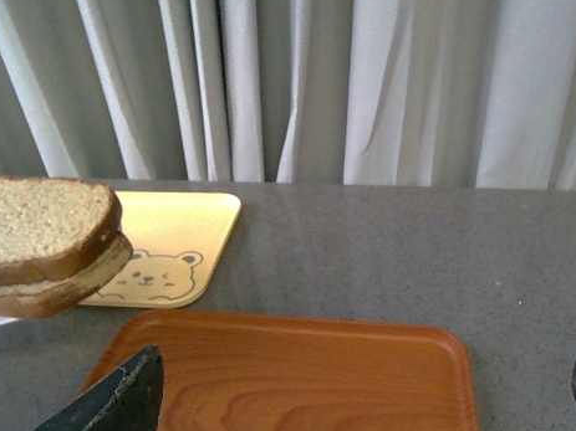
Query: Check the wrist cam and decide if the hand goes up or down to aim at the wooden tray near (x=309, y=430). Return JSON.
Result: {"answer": "down"}
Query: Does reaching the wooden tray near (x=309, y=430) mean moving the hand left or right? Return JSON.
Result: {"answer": "left"}
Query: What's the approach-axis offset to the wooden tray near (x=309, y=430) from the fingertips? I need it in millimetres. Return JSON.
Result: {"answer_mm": 172}
